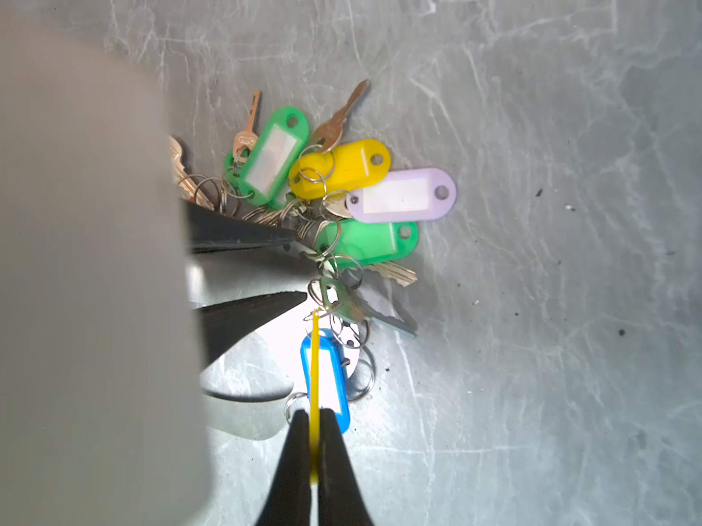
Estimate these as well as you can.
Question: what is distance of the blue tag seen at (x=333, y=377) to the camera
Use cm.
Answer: 14.9 cm

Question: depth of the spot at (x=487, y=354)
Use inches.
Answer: 5.8 in

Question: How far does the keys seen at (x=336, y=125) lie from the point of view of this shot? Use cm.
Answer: 14.2 cm

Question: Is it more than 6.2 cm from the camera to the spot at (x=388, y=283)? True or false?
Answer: true

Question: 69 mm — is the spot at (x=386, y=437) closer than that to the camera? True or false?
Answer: false

